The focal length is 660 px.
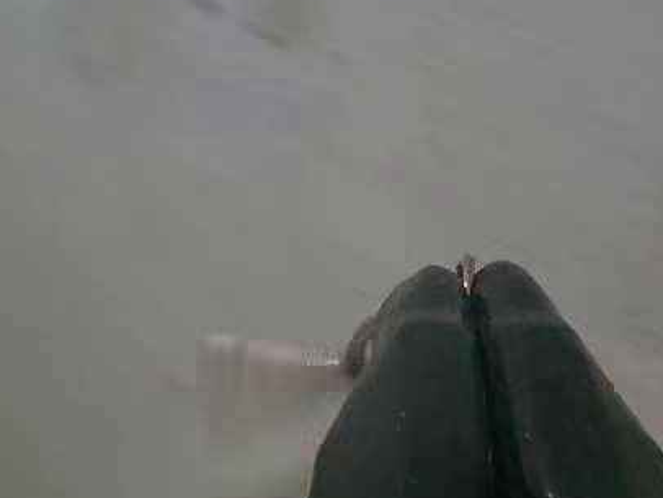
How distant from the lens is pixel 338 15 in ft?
0.748

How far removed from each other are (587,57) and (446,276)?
10.6 cm

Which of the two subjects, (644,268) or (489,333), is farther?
(644,268)

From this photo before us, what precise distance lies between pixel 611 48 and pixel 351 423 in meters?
0.137

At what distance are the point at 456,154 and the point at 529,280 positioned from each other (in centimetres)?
12.2

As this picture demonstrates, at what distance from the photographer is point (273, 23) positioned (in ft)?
0.826

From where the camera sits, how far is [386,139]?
226mm

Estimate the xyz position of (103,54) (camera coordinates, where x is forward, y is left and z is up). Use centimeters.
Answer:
(34.4, 11.3, 9.7)

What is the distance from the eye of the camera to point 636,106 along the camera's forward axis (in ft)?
0.529

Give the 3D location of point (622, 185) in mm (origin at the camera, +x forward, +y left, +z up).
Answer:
(169, -78, 17)

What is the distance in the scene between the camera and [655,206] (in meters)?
0.164

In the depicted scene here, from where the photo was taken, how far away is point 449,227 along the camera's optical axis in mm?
215

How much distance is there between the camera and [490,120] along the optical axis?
19.4cm

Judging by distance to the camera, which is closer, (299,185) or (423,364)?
(423,364)

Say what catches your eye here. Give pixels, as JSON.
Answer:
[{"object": "key", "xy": [266, 361]}]

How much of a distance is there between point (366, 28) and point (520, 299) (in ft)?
0.529

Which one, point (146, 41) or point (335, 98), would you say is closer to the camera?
point (335, 98)

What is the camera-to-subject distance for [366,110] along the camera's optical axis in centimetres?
23.0
